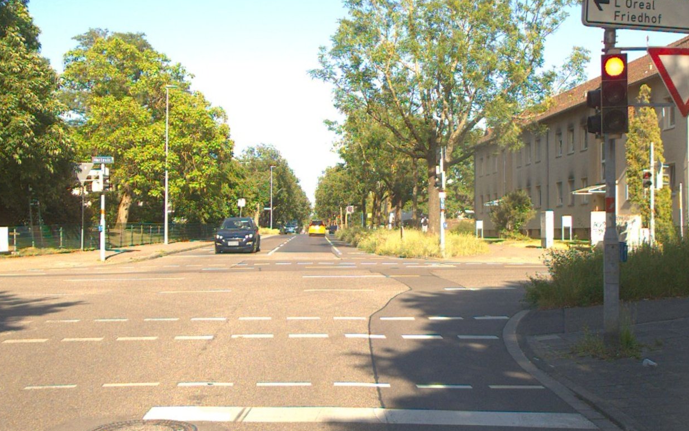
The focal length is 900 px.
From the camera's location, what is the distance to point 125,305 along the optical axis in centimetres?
1540

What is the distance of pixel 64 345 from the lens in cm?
1078

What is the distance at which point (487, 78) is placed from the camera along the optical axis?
3614 cm

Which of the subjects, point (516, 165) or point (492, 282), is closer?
point (492, 282)

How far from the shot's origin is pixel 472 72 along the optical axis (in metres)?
34.4

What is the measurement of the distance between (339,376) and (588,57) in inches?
1259

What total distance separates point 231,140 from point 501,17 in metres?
24.2

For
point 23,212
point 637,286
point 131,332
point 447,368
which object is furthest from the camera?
point 23,212

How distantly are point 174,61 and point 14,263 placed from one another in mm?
27869

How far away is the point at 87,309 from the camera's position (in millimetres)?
14991

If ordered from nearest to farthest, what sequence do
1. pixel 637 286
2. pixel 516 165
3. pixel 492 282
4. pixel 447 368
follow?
1. pixel 447 368
2. pixel 637 286
3. pixel 492 282
4. pixel 516 165

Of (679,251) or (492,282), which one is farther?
(492,282)

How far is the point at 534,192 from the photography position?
57912mm

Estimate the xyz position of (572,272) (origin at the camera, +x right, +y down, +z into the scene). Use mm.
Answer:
(3679, 875, 14542)

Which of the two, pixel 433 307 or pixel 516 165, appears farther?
pixel 516 165

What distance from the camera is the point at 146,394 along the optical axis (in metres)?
7.52

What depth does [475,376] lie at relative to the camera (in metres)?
8.67

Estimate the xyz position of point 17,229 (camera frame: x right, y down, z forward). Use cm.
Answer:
(-1398, 56, 3853)

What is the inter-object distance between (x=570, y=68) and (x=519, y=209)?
34.7 feet

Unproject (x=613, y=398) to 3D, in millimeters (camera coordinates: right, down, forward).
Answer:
(2271, 1467, 7633)

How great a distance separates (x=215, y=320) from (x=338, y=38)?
1061 inches

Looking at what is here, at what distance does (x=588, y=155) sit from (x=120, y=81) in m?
27.4

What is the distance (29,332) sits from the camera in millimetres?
12062
